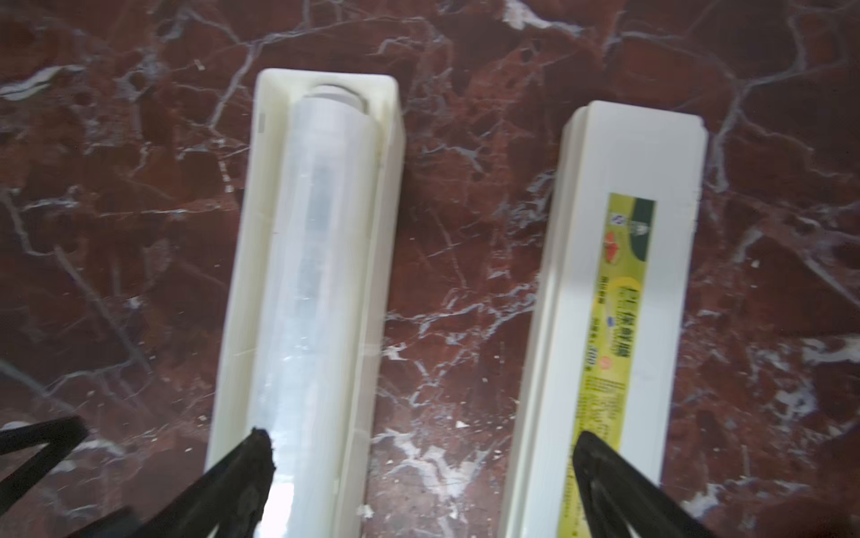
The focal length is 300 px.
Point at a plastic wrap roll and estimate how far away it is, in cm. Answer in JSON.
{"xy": [320, 232], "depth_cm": 18.4}
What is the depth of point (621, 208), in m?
0.207
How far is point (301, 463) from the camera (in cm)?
17.4
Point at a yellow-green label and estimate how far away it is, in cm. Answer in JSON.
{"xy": [622, 264], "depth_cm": 20.4}
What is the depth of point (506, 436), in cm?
22.8
